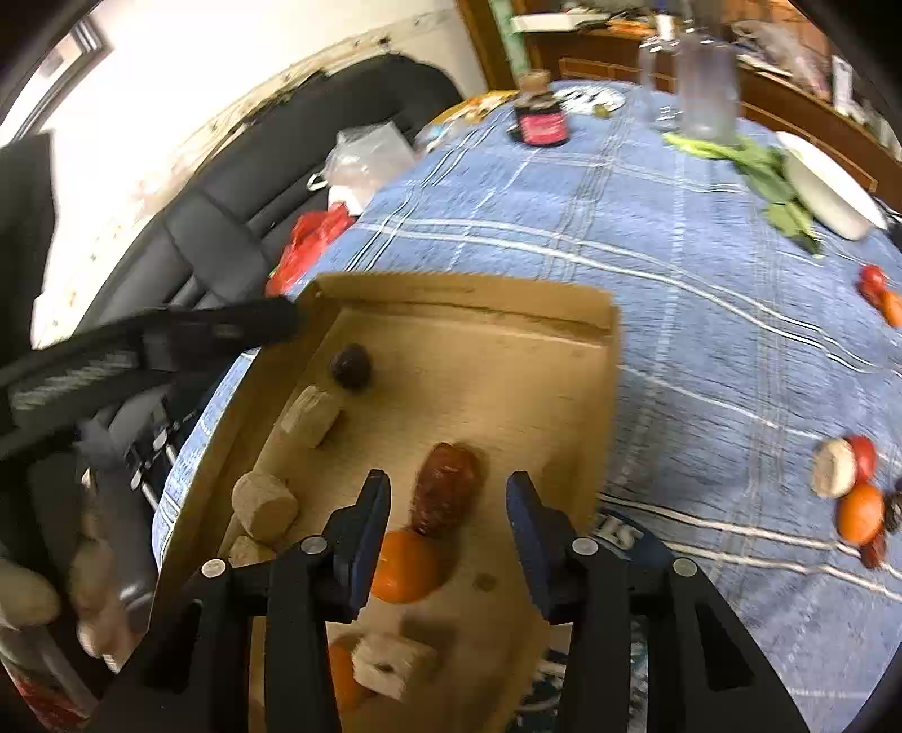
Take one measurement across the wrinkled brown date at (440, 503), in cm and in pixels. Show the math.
Physical span ≈ 4.2 cm
Endpoints: (430, 535), (460, 445)
Apparent span = √((460 − 430)² + (535 − 445)²) = 95 px
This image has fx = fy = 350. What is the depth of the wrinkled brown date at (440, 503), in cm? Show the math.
Depth = focal length × physical span / apparent span = 350 × 4.2 / 95 = 15.5 cm
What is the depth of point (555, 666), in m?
0.11
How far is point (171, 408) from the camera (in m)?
0.74
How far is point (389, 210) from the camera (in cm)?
29.7
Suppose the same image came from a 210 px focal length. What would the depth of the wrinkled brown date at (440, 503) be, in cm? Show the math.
Depth = focal length × physical span / apparent span = 210 × 4.2 / 95 = 9.3 cm
